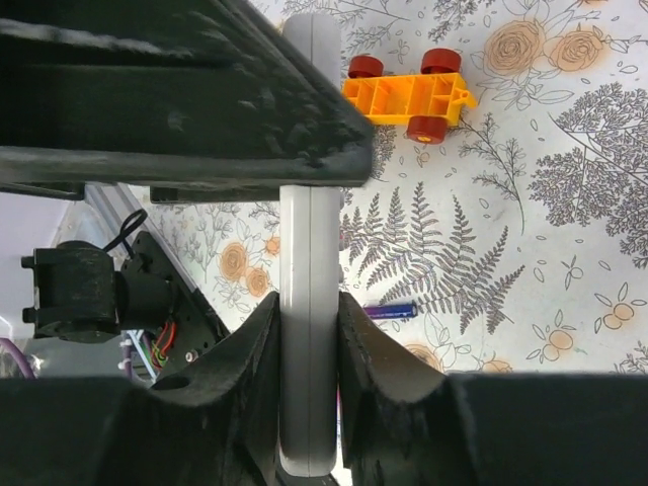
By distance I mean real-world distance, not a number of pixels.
Going straight from point x=330, y=96 to point x=226, y=290 covers 37.6 cm.
Going straight from point x=310, y=215 to point x=93, y=55 covers 6.1 cm.
Going straight from point x=442, y=280 to point x=478, y=184 covers 7.2 cm.
As far as I can tell, point x=478, y=184 is 30.9 cm from the camera.
The camera sees point x=456, y=367 at a depth of 30.1 cm.
In camera coordinates, point x=93, y=55 has a depth of 8.2 cm.
Point x=310, y=215 appears at a camera distance of 11.8 cm.
Relative to the camera, point x=226, y=290 sits at a depth of 44.5 cm.
